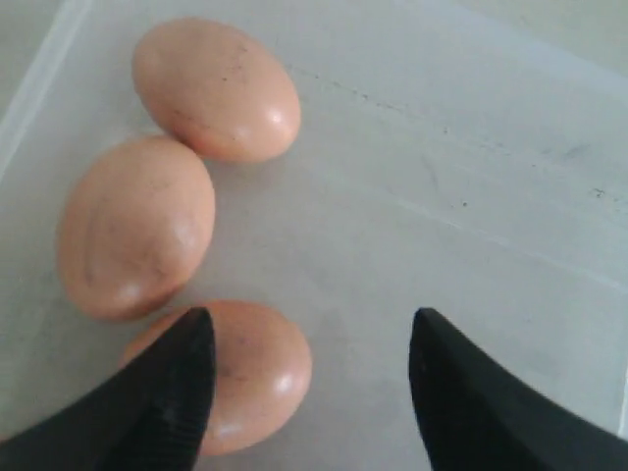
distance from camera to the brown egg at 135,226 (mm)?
approximately 130 mm
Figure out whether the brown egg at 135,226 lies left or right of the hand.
left
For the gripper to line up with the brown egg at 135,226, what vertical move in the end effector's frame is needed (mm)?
up: 24 mm
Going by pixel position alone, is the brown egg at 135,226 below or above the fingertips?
above
